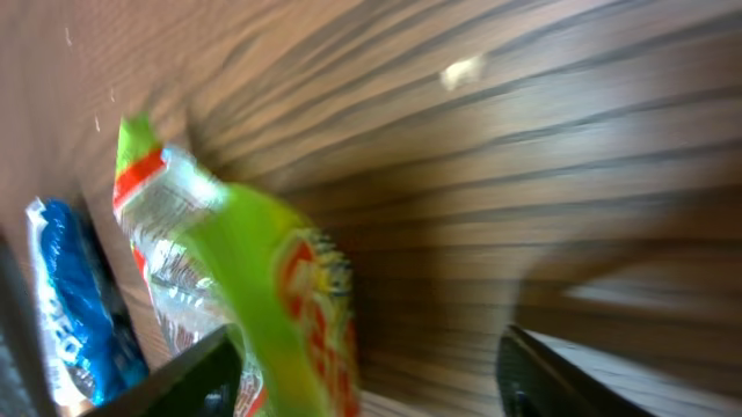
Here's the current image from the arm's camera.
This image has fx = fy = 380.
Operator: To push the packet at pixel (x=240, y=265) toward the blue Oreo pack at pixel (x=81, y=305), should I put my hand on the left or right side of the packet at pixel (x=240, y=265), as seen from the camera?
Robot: right
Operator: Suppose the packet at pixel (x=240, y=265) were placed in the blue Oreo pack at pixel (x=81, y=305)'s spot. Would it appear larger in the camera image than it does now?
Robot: no
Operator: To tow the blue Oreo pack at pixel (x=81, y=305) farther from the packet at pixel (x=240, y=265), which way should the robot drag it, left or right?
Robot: left
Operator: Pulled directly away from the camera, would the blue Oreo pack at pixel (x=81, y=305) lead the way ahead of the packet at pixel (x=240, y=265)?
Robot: yes
